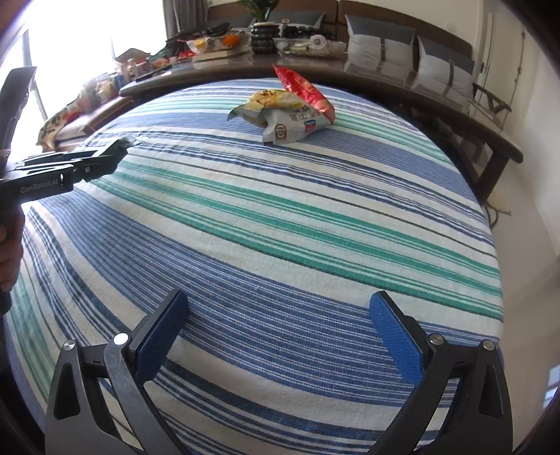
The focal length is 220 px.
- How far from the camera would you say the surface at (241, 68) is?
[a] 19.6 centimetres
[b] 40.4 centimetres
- [b] 40.4 centimetres
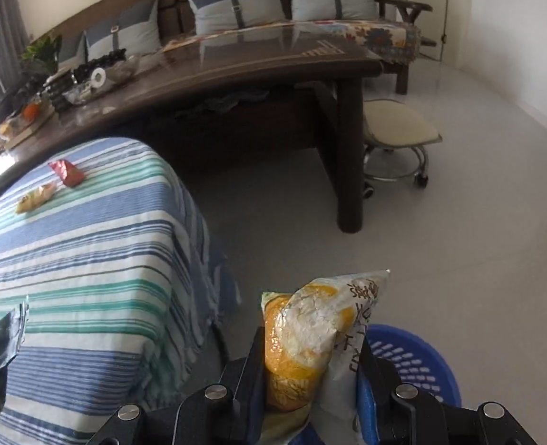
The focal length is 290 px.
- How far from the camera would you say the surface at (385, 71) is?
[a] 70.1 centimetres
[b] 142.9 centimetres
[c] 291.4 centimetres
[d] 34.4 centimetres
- [b] 142.9 centimetres
